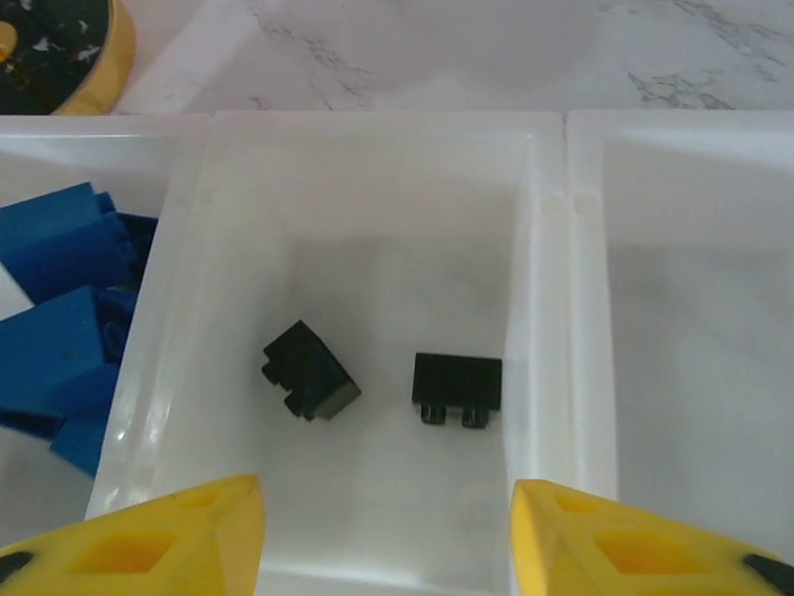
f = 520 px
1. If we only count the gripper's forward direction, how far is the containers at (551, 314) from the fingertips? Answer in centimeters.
About 6.3 centimeters.
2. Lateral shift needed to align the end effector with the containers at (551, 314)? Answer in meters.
Right 0.046 meters.
